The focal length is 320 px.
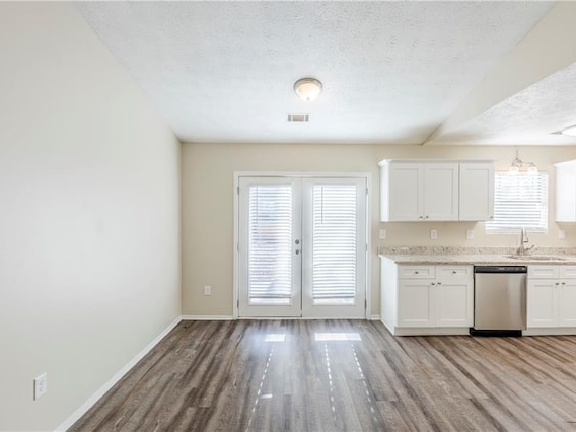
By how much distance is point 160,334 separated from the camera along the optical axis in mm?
3689

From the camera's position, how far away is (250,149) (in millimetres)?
4442

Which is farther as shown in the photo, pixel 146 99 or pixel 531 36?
pixel 146 99

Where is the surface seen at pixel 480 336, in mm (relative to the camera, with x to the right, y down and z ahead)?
(2273, 1419, 3729)

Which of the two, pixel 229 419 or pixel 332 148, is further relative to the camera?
pixel 332 148

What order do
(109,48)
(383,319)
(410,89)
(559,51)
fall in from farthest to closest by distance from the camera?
(383,319) > (410,89) > (109,48) > (559,51)

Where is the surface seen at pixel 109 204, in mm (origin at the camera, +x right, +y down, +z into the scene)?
(-1448, -95, 2624)

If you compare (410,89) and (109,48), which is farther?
(410,89)

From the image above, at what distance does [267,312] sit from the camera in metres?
4.41

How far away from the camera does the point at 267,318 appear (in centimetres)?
440

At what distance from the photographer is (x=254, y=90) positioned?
3162 mm

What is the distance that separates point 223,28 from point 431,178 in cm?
299

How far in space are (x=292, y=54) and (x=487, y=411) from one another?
3.09 meters

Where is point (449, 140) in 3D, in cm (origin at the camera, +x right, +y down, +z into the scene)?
(206, -96, 403)

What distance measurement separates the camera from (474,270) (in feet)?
12.3

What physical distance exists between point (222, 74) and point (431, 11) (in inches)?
68.8

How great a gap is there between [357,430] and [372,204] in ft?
9.46

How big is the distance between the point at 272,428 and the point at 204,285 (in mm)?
2591

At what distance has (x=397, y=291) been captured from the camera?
3.79 m

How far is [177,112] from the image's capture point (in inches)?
142

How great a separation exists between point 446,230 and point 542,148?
1.74 meters

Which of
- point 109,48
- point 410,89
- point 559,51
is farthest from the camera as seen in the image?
point 410,89

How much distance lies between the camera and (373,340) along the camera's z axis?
3.63 metres
